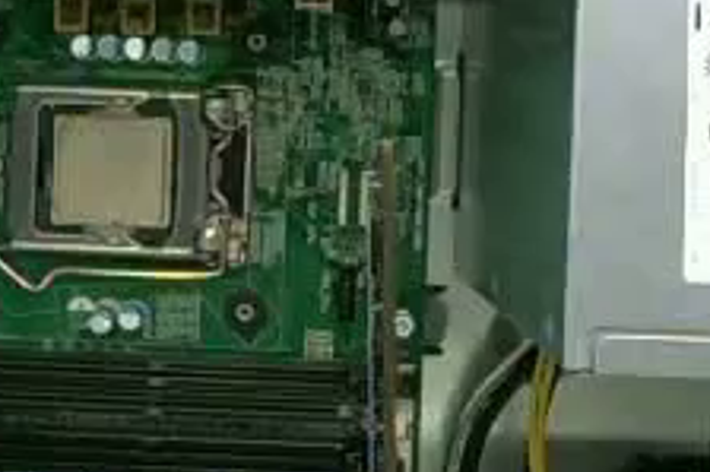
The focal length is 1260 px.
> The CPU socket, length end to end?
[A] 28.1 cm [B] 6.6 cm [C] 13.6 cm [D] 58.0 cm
B
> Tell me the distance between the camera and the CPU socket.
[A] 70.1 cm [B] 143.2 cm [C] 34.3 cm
C
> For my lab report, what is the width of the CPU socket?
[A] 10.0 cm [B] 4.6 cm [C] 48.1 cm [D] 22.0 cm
B
